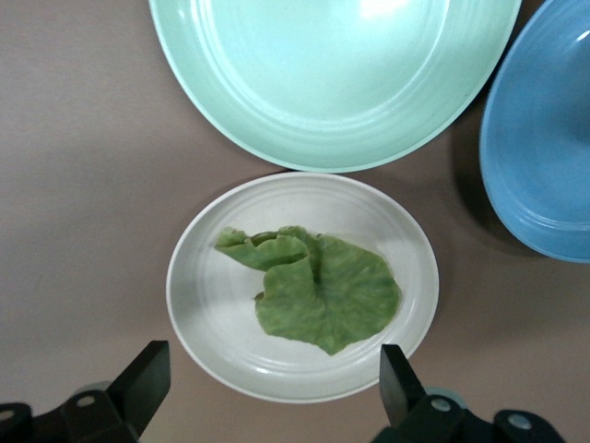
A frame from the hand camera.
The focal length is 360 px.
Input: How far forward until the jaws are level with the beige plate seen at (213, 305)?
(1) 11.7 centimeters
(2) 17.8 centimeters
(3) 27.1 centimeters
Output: 1
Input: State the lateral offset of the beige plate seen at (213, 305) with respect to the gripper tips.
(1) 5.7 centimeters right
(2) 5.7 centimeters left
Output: 2
